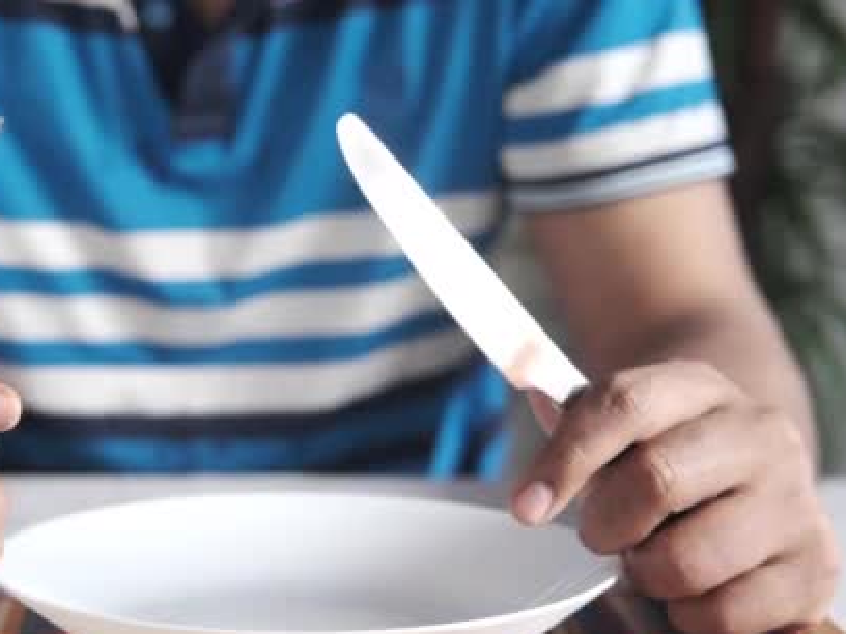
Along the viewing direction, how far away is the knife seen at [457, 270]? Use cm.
Roughly 83.1 centimeters.

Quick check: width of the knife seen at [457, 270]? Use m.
Around 0.022 meters across.

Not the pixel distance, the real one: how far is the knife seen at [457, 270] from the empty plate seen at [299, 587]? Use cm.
The distance is about 16.5 centimeters.

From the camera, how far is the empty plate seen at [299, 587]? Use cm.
Roughly 92.1 centimeters.

